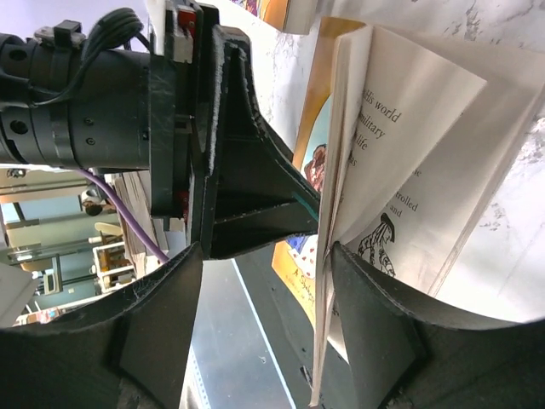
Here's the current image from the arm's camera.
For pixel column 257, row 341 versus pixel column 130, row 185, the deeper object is pixel column 130, row 185.
